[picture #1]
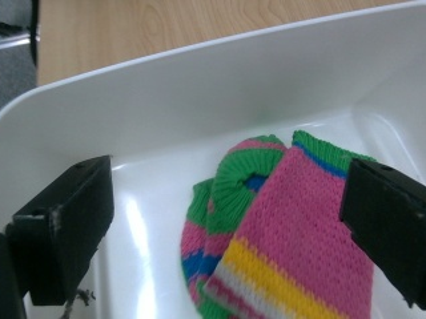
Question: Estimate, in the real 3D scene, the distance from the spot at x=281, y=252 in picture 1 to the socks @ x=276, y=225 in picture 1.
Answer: 1.4 cm

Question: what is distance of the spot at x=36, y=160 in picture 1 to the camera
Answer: 17.5 cm

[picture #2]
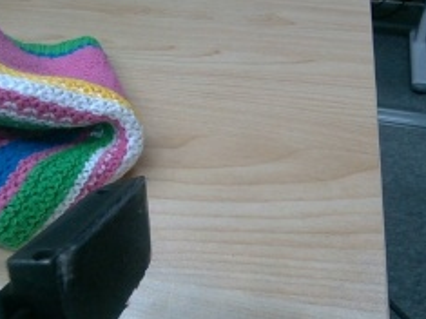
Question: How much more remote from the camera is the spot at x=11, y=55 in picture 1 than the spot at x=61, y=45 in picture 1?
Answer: 74.8 cm

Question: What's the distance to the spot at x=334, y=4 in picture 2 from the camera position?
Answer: 35.2 cm

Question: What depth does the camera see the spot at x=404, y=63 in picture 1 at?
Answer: 19.6 cm

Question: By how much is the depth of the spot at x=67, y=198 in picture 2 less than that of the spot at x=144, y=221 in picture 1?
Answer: 5.2 cm

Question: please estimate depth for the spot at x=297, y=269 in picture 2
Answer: 14.4 cm

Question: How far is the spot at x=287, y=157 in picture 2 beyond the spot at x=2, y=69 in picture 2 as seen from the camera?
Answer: 2.8 cm

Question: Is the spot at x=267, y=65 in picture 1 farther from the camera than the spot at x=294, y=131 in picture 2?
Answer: no

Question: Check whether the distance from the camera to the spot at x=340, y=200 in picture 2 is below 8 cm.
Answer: no

